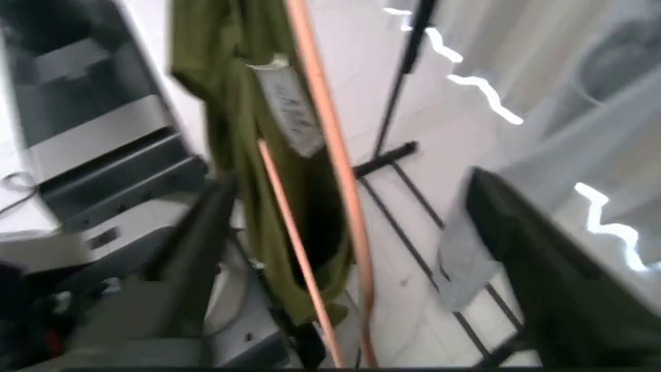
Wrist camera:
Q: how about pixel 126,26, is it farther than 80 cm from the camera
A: No
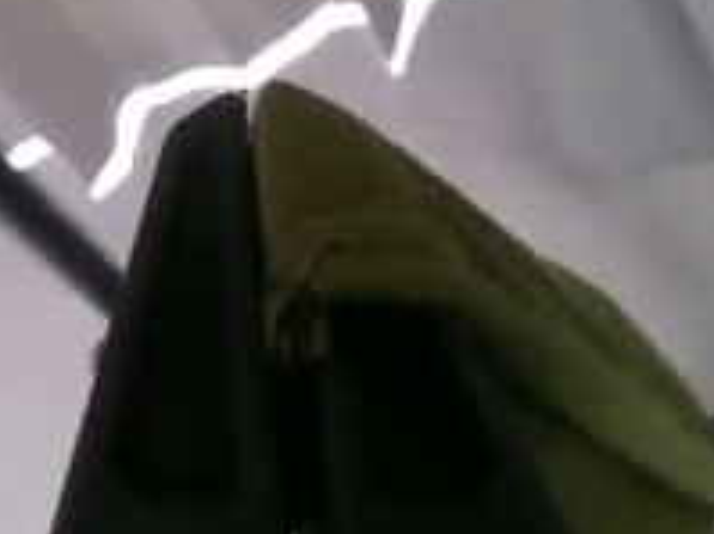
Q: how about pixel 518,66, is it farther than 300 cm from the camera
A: No
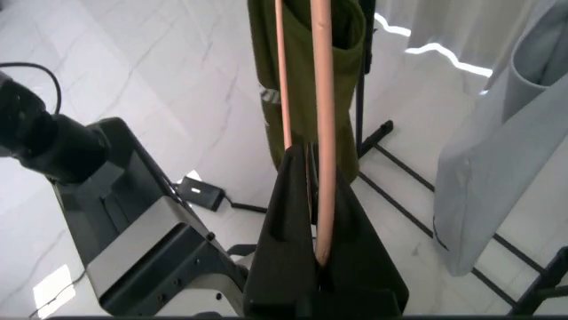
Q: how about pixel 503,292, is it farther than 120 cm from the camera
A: No
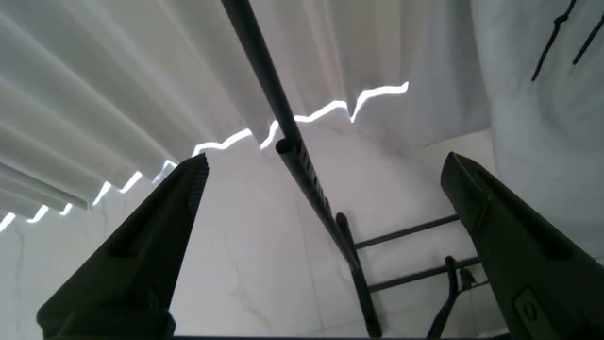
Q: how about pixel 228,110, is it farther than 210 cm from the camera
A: No
